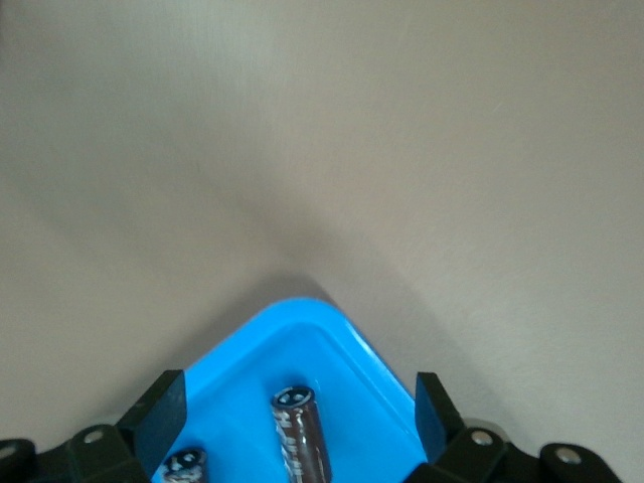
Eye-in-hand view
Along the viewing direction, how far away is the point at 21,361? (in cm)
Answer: 26.3 cm
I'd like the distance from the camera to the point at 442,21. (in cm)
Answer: 23.5 cm
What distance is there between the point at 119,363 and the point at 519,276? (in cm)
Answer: 27.4 cm
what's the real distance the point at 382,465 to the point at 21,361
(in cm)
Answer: 25.6 cm
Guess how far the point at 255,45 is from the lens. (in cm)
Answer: 23.7 cm
